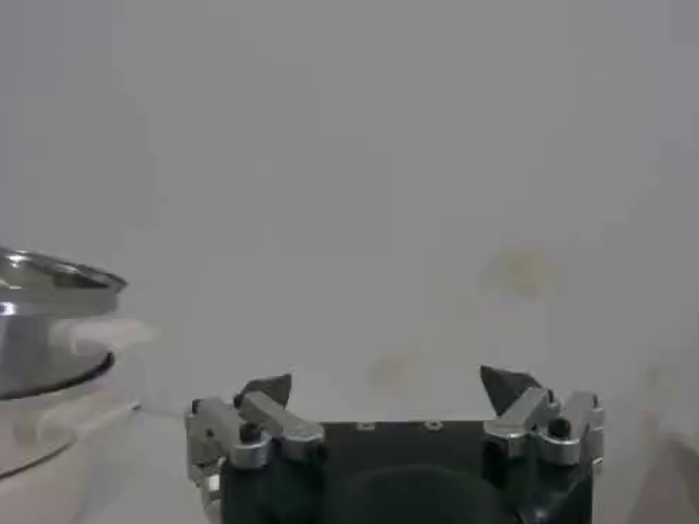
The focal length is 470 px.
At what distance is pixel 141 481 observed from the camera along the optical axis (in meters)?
0.51

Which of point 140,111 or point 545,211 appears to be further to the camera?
point 140,111

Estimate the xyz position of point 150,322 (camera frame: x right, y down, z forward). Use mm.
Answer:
(-303, 92, 714)

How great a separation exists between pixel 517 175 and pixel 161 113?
0.54 meters

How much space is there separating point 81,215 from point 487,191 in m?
0.62

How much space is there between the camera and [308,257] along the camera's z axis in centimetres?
68.6

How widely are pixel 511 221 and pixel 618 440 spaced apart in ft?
1.11

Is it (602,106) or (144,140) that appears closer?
(602,106)

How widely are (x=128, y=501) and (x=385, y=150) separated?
53.2 cm

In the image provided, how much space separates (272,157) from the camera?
2.293 feet

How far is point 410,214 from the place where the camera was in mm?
671

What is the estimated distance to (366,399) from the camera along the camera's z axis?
2.195ft

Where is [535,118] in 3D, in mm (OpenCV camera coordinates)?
(267, -204, 655)

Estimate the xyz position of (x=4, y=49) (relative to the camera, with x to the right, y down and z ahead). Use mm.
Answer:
(-552, -341, 763)

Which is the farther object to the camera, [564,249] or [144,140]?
[144,140]

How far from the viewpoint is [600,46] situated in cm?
64.9

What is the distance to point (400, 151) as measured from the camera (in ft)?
2.22

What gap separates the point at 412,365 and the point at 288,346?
0.599 feet

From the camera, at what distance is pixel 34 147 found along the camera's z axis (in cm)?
75.1

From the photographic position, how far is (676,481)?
61.4cm

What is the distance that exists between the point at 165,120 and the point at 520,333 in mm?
617
